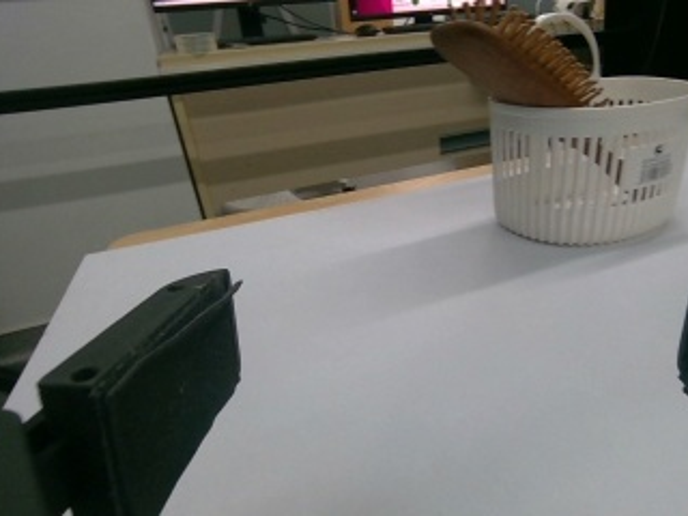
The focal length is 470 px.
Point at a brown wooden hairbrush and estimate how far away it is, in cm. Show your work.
Location: (508, 54)
Opposite edges: (491, 93), (540, 31)
Apparent span = √((540 - 491)² + (93 - 31)²) = 79 px
Actual span ≈ 4.9 cm
Distance = focal length × actual span / apparent span = 470 × 4.9 / 79 = 29.2 cm
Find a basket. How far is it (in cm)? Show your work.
Location: (588, 162)
Opposite edges: (493, 161), (684, 161)
Apparent span = 684 - 493 = 191 px
Actual span ≈ 13.5 cm
Distance = focal length × actual span / apparent span = 470 × 13.5 / 191 = 33.2 cm
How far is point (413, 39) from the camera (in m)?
1.436
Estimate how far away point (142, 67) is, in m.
1.176
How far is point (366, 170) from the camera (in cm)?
157.6
